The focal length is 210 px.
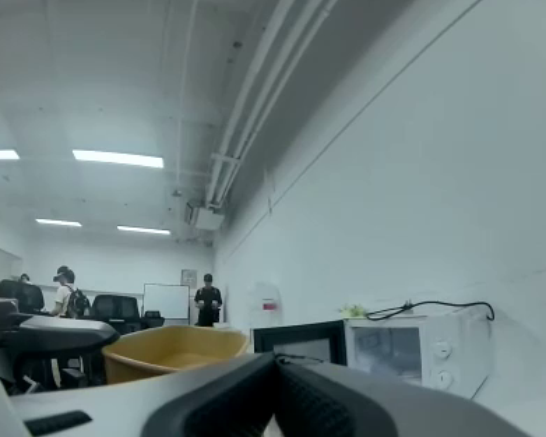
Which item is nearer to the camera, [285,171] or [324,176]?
[324,176]

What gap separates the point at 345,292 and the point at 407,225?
0.540 m

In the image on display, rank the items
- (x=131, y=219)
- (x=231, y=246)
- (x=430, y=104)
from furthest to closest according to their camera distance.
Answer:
(x=131, y=219)
(x=231, y=246)
(x=430, y=104)

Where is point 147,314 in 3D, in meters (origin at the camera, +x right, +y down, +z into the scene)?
(-2.869, 2.108, 4.048)

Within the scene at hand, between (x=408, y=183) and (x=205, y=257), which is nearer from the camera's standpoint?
(x=408, y=183)

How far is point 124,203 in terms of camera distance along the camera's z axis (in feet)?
14.777

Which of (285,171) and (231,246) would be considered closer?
(285,171)

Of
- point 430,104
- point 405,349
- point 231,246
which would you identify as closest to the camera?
point 405,349

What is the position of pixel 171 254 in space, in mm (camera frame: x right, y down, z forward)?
(-3051, 1030, 5884)

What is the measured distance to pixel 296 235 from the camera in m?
1.818

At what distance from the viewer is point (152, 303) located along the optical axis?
5.026 m

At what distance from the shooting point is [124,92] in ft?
7.877

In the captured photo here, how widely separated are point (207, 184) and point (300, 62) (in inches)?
96.07

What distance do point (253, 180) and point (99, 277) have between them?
5312mm

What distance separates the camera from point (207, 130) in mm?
3182

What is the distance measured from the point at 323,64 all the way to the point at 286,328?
2.087m

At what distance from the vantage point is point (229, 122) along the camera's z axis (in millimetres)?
2042

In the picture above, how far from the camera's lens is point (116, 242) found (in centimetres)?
539.0

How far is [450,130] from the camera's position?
71.2cm

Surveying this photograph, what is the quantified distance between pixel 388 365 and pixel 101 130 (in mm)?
4405

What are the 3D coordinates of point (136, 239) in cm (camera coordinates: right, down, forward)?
(-408.2, 53.4, 565.5)

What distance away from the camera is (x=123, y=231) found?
5517 mm

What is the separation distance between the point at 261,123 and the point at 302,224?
1.091 metres
